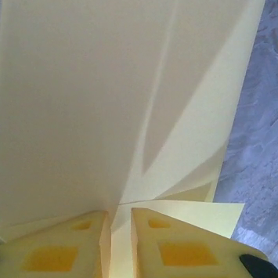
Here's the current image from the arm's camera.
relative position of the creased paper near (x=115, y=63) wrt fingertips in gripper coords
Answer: Left: 0.0 inches, then up: 1.9 inches, then forward: 0.3 inches
